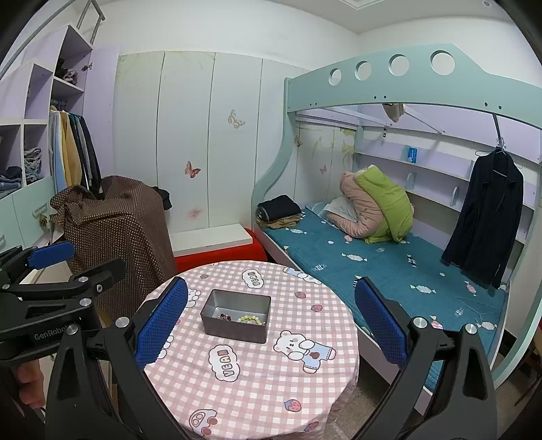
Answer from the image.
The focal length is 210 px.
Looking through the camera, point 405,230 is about 1.35 meters away.
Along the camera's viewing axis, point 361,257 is 1.27 meters out.
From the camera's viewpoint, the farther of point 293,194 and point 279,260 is point 293,194.
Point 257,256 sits 1.56 meters from the camera.
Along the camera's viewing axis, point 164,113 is 1.24 meters out.
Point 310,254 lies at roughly 1.29 meters from the camera.
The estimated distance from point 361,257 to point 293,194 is 0.90 meters.
